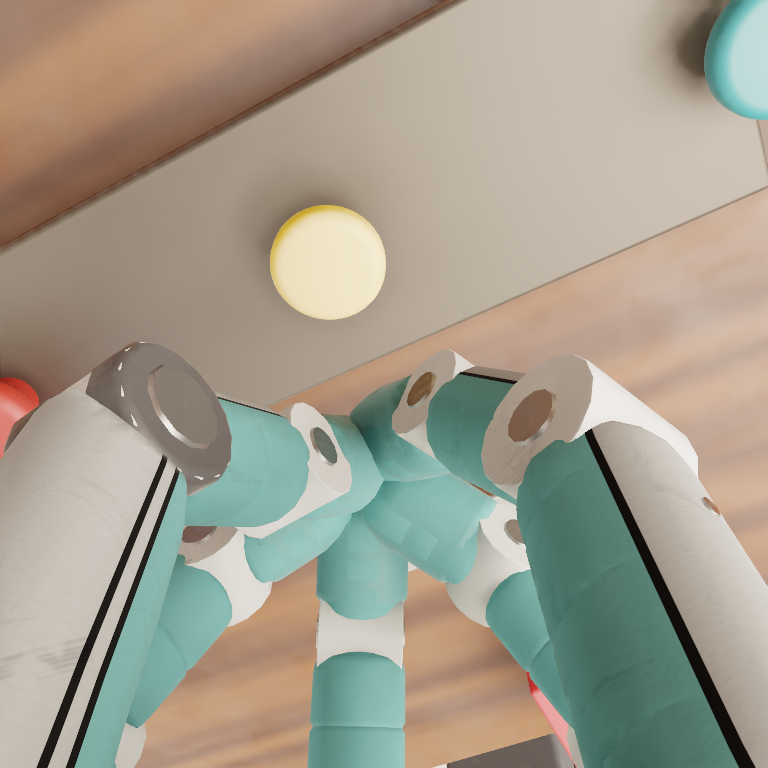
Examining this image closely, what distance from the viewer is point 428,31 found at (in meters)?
0.194

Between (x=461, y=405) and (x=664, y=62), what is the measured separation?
154 mm

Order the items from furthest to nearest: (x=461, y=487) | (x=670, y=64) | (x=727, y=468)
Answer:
(x=727, y=468) > (x=670, y=64) > (x=461, y=487)

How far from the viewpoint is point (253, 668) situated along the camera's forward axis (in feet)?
1.185

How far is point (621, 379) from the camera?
274mm

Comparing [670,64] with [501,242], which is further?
[501,242]

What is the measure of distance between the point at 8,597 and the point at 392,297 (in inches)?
7.55

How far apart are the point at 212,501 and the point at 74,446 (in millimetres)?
23

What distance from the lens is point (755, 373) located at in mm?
273

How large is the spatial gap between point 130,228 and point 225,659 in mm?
233

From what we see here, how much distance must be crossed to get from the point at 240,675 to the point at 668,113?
320mm

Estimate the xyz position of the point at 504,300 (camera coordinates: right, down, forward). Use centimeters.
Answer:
(4.0, -2.8, 23.5)

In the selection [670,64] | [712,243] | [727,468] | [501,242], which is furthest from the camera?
[727,468]

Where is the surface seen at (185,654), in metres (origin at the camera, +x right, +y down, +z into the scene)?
(-0.032, 0.044, 0.115)

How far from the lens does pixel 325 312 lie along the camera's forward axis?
0.211m

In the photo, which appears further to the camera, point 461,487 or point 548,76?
point 548,76

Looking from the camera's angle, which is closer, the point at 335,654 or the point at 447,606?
the point at 335,654

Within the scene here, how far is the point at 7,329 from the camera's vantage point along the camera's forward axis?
240mm

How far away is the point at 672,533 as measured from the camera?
0.190ft

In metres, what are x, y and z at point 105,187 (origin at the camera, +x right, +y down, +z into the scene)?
(-0.093, -0.066, 0.235)

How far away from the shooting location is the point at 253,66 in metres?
0.216

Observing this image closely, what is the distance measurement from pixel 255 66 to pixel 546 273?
11.2cm

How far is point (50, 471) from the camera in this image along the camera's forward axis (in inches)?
2.41
